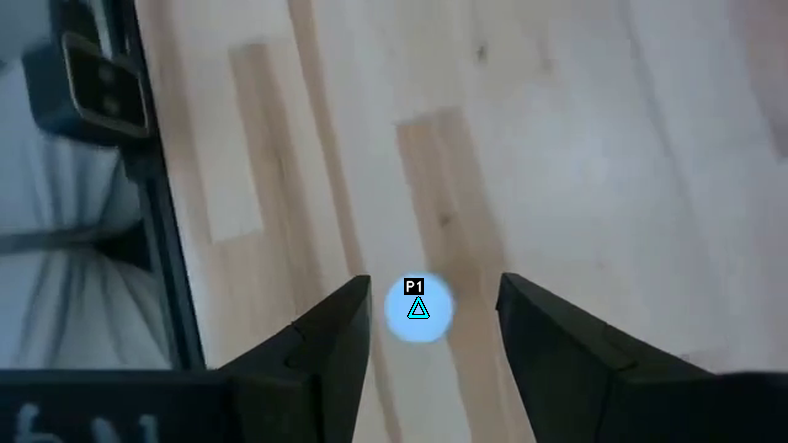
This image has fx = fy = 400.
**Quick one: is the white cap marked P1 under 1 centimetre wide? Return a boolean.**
False

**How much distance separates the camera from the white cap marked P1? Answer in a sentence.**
The camera is separated from the white cap marked P1 by 15.6 centimetres.

